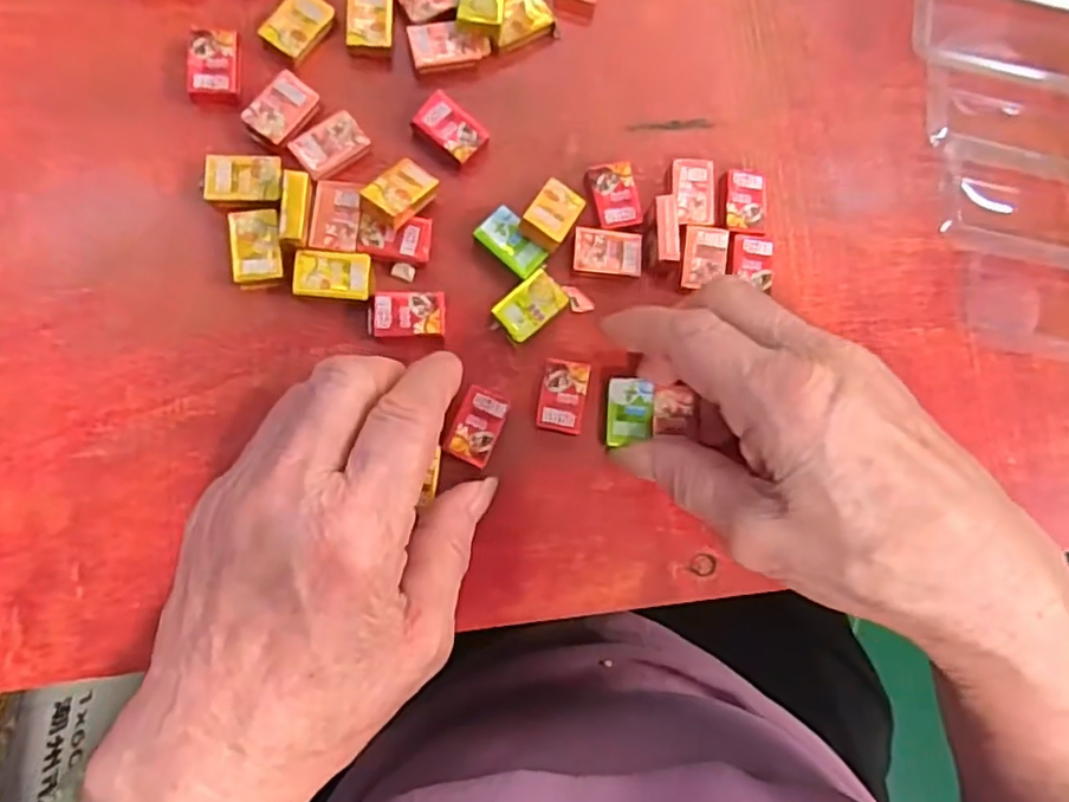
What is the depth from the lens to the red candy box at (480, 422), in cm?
25.7
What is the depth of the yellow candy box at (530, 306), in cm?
26.6
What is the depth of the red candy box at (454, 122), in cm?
27.1
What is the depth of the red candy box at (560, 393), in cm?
26.3
